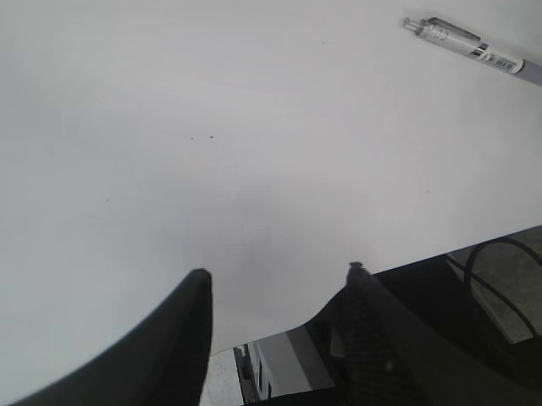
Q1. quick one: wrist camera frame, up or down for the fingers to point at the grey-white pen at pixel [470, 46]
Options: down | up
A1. up

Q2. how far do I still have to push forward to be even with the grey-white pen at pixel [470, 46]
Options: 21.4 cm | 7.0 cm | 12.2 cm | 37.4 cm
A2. 21.4 cm

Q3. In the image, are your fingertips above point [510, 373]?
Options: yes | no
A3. yes

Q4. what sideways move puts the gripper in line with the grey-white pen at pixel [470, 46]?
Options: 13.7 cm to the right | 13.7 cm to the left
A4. 13.7 cm to the right

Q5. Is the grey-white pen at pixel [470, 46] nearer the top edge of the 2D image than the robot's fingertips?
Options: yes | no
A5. yes

